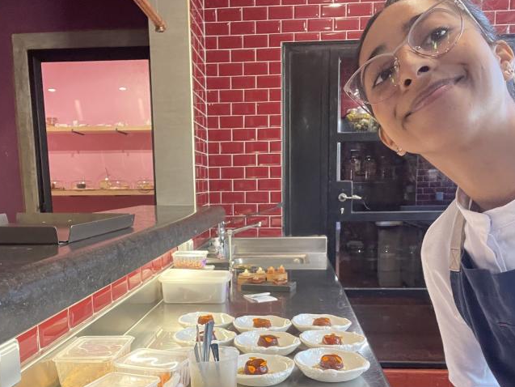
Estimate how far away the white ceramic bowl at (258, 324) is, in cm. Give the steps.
Endpoints: (233, 324), (291, 322)
Real size ≈ 23.7 cm
Size in the image = sqrt((291 - 233)^2 + (324 - 322)^2) = 58 px
Focal length ≈ 530 px
Depth = focal length * real size / size in the image = 530 * 23.7 / 58 = 216.6 cm
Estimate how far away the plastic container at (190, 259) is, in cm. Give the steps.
Endpoints: (172, 259), (207, 259)
Real size ≈ 18.5 cm
Size in the image = 207 - 172 = 35 px
Depth = focal length * real size / size in the image = 530 * 18.5 / 35 = 280.1 cm
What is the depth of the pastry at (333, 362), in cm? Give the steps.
Endpoints: (318, 363), (344, 363)
Real size ≈ 7.9 cm
Size in the image = 344 - 318 = 26 px
Depth = focal length * real size / size in the image = 530 * 7.9 / 26 = 161.0 cm
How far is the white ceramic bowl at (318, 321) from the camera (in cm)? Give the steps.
Endpoints: (292, 323), (351, 321)
Real size ≈ 24.0 cm
Size in the image = sqrt((351 - 292)^2 + (323 - 321)^2) = 59 px
Depth = focal length * real size / size in the image = 530 * 24.0 / 59 = 215.6 cm
